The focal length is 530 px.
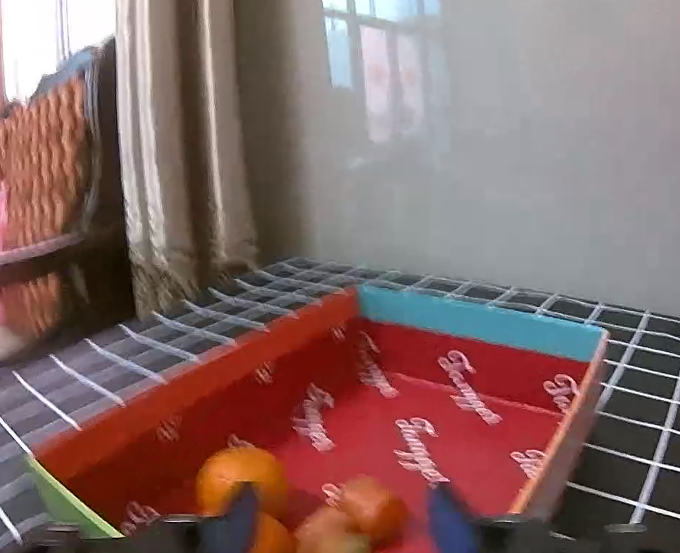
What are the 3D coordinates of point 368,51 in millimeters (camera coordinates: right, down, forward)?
(33, -270, 610)

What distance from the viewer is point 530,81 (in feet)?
1.642

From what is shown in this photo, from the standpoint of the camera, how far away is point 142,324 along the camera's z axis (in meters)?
0.500

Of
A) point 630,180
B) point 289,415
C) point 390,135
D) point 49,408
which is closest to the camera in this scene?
point 289,415

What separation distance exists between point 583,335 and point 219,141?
0.532 metres

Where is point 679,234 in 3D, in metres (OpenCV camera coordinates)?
(0.313, -0.050, 0.435)

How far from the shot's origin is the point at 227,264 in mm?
707

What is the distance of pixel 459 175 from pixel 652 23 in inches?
10.47

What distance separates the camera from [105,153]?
2.545 ft

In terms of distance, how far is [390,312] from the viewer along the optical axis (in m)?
0.344

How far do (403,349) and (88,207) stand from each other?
0.633 meters

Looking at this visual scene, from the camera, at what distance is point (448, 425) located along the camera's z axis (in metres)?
0.287

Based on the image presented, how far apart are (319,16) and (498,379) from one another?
52.9 cm

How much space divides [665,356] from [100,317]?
735 millimetres

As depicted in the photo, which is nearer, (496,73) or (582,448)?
(582,448)

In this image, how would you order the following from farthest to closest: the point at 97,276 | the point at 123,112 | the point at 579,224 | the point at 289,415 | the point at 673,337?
the point at 97,276, the point at 123,112, the point at 579,224, the point at 673,337, the point at 289,415

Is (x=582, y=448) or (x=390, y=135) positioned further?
(x=390, y=135)

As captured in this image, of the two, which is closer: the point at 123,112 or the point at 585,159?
the point at 585,159

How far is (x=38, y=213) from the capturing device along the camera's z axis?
2.838ft

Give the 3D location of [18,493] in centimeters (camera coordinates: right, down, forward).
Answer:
(-17.5, 11.0, 24.0)

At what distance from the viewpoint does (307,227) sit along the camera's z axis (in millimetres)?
723

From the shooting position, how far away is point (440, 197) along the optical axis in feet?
1.946

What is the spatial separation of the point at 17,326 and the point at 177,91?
58.0cm
